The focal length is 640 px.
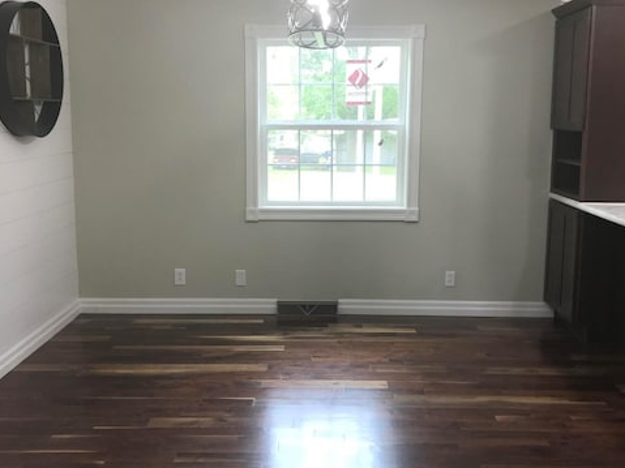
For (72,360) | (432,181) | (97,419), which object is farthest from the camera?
(432,181)

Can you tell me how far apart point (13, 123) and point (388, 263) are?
8.85ft

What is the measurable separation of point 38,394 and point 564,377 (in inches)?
116

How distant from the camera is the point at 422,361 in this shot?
12.9 ft

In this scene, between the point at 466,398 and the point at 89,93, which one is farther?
the point at 89,93

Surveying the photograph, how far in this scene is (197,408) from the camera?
330 centimetres

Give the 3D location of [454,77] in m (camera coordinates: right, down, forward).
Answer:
(1.02, -1.13, 4.56)

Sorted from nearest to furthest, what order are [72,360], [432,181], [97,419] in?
[97,419], [72,360], [432,181]

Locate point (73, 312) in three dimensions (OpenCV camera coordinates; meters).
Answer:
(-1.76, 0.58, 4.76)

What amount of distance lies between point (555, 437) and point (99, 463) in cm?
207

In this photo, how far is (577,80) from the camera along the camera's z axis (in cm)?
407

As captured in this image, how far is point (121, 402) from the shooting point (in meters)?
3.39

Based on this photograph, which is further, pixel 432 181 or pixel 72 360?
pixel 432 181

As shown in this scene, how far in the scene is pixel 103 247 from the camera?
15.8 feet

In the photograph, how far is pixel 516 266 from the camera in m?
4.78

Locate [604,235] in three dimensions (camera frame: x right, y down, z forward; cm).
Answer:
(191, 1, 414)

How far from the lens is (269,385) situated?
3.58m

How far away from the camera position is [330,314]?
4.82m

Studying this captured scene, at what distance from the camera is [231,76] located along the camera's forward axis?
4.59m

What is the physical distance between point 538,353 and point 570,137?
5.09ft

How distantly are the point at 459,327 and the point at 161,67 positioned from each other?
2841 mm

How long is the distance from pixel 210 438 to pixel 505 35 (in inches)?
132

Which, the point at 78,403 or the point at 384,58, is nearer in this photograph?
the point at 78,403
